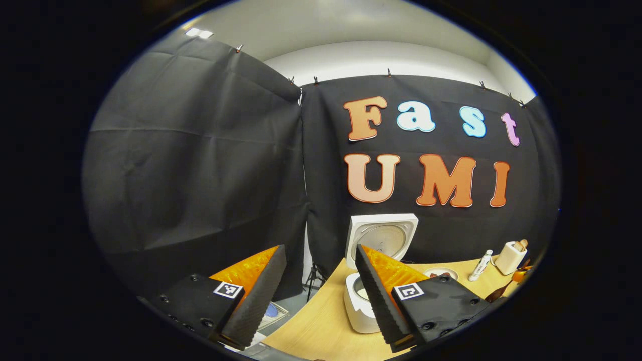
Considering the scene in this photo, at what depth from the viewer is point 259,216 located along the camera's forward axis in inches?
27.14

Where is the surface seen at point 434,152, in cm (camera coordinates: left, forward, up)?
(-63.1, 72.3, 18.7)

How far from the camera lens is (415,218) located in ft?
1.413

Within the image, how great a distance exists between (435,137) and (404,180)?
35.2 centimetres

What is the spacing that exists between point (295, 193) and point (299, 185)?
78 millimetres

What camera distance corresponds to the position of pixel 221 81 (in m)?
0.493

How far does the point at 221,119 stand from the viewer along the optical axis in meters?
0.535

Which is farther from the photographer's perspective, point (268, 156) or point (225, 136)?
point (268, 156)

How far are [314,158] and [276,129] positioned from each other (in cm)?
33.7

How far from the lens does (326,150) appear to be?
102.8 cm

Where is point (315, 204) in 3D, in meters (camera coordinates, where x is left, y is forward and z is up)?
(0.040, 1.046, -0.173)

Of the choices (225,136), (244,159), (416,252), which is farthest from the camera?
(416,252)

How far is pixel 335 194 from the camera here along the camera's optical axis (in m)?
1.011

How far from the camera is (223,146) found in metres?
0.552

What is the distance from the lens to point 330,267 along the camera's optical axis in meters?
1.037

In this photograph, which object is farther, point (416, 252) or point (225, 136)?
point (416, 252)

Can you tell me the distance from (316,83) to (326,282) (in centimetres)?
146.6

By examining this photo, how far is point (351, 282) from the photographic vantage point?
17.26 inches

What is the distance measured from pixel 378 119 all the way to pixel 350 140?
0.239 meters

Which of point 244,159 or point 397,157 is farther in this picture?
point 397,157

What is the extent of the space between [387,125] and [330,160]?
44.3 centimetres

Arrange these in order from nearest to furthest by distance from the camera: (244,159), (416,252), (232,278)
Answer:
(232,278) < (244,159) < (416,252)

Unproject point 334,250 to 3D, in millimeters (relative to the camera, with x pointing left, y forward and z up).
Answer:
(-91, 1024, -549)
